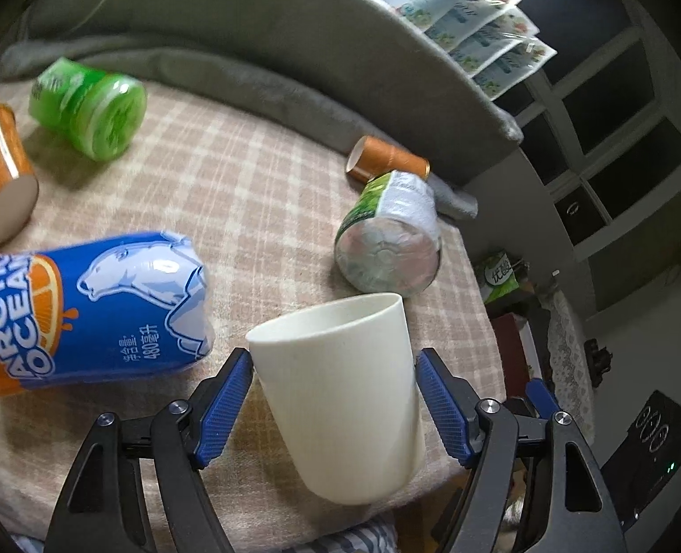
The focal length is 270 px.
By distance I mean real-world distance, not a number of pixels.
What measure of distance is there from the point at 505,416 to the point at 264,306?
0.493ft

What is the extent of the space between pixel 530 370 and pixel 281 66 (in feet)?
2.83

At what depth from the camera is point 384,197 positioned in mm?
194

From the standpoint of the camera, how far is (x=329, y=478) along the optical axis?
0.09 meters

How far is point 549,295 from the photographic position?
0.87 metres

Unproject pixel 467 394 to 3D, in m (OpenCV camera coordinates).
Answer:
(0.044, 0.041, 0.082)

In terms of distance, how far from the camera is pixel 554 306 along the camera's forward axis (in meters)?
0.84

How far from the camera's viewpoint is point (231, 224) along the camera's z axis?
18.9cm

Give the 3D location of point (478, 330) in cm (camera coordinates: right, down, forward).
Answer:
(18.3, 7.1, 32.6)

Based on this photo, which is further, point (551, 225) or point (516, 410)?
point (551, 225)

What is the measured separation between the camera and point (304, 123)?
11.34 inches

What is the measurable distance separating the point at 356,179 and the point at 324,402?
280 millimetres

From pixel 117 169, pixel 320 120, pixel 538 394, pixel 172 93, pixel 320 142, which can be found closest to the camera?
pixel 117 169

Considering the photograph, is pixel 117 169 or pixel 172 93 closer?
pixel 117 169

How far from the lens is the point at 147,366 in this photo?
0.08m

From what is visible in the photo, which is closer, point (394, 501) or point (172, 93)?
point (394, 501)

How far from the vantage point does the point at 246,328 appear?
0.523ft

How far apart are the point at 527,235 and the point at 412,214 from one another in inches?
23.63

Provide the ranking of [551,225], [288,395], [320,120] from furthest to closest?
[551,225] > [320,120] > [288,395]

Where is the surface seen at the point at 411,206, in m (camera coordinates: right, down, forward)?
(0.051, -0.051, 0.189)

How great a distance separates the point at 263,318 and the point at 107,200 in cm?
14.2

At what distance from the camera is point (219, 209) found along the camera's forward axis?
189 mm

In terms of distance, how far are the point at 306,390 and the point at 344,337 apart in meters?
0.03
